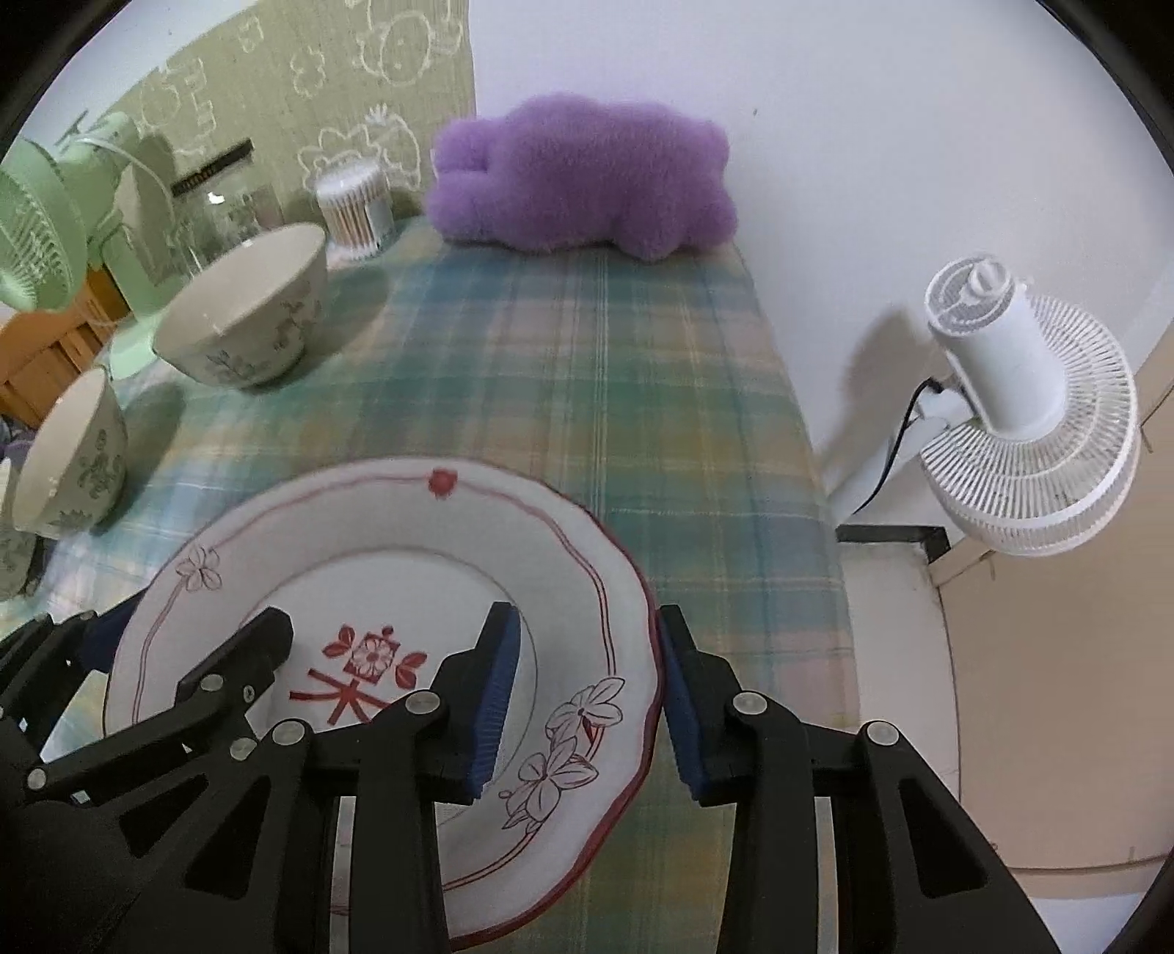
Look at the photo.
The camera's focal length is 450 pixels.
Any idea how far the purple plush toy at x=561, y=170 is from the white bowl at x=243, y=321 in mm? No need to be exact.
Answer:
214 millimeters
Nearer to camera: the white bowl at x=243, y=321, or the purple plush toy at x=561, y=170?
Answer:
the white bowl
